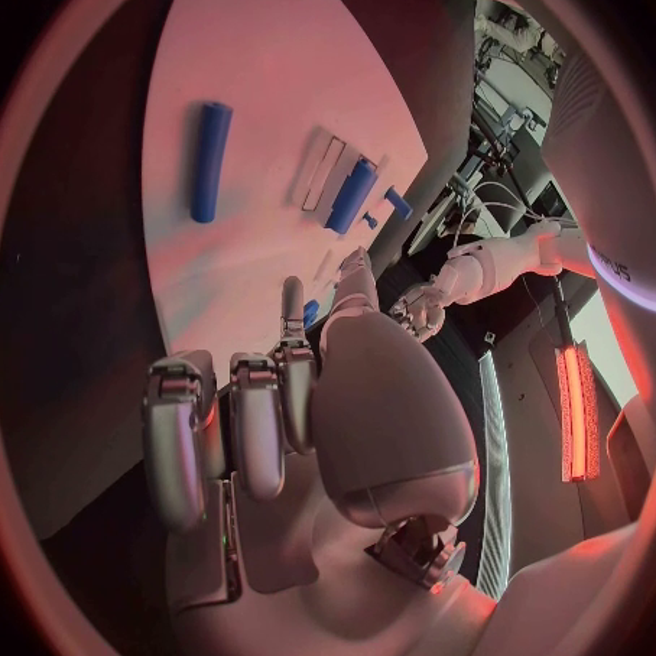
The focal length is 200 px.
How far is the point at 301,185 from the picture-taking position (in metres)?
0.145

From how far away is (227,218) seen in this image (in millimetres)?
115

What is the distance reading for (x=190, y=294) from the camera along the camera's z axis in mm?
128

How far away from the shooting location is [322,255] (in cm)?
26.3

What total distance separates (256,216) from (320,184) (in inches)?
2.15

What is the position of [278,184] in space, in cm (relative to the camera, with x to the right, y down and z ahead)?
(-3.7, -8.5, 12.7)

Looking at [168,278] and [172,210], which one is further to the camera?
[168,278]

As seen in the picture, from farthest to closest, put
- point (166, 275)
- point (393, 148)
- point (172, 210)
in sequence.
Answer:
point (393, 148), point (166, 275), point (172, 210)

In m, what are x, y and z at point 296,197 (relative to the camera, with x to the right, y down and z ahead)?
(-0.026, -0.089, 0.150)

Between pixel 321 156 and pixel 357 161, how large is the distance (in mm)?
33

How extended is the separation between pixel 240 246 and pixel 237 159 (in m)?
0.059

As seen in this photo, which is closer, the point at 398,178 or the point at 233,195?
the point at 233,195

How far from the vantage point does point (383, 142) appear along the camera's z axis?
17.2 cm

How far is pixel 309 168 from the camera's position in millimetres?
137

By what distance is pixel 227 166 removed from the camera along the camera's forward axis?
3.53 inches

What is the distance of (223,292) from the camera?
6.29 inches

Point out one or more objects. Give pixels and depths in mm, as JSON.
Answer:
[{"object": "bar", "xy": [208, 161], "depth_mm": 67}]

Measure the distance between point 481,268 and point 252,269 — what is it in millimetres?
457
